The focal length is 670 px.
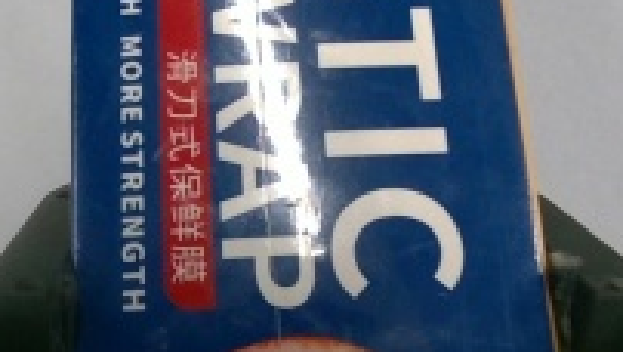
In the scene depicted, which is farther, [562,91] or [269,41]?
[562,91]

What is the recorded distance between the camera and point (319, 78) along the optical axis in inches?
2.91

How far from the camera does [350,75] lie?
0.07 meters

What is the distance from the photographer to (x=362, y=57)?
75 millimetres

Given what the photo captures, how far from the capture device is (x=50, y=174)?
0.552ft

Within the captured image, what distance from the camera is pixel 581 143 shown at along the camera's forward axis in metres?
0.17

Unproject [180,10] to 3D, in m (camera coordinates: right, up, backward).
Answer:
(-0.015, 0.019, -0.075)

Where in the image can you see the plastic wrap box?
(316, 208)

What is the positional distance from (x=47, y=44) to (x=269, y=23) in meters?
0.12

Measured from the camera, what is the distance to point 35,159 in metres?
0.17

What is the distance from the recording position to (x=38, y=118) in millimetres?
173

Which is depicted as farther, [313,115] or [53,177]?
[53,177]

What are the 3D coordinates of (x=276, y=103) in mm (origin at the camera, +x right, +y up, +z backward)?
(-4, 8, -73)

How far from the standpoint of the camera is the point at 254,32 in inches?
2.95

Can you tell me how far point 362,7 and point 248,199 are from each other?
0.03m

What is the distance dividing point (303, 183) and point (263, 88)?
12mm
